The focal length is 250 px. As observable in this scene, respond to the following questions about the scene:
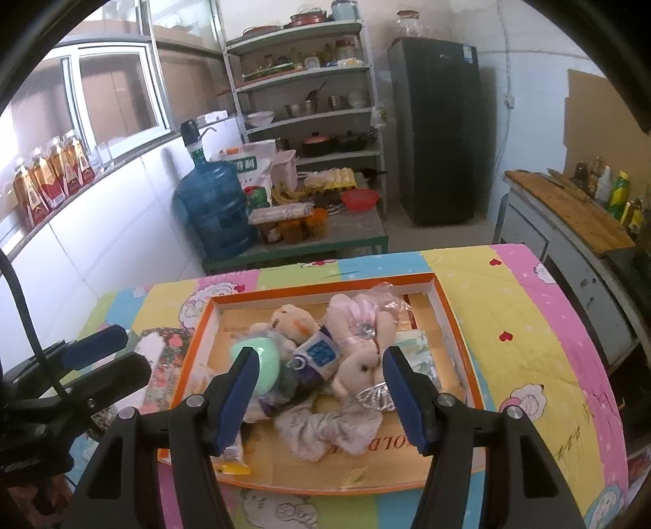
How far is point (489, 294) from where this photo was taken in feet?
0.928

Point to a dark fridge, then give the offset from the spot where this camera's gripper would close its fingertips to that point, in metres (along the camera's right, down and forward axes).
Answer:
(440,134), offset (0.815, -1.077, 1.240)

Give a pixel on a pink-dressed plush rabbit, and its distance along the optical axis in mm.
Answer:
(362, 346), 193 mm

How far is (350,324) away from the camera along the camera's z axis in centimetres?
20.7

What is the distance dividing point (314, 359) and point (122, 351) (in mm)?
245

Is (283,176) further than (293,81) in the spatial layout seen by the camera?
No

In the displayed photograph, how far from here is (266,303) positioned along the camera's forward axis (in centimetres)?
32.3

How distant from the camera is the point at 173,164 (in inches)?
32.34

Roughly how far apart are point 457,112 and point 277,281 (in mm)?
1775

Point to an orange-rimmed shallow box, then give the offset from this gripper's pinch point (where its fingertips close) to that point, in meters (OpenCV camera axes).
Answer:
(456, 326), offset (0.135, 0.006, 0.098)

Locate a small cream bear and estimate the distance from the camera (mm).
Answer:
[291, 322], 261 mm

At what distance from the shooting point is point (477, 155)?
144.5cm

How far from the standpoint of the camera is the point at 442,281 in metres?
0.319

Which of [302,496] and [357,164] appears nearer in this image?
[302,496]

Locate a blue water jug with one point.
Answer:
(214, 212)

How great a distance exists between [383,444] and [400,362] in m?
0.134

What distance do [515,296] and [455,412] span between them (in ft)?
0.989

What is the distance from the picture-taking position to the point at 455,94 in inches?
44.68

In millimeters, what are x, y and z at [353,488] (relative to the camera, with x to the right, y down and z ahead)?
(26, 172, 158)

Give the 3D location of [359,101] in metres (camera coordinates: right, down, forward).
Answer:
(0.292, -1.450, 1.582)

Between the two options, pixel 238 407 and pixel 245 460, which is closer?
pixel 238 407

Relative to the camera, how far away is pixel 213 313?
1.053 ft
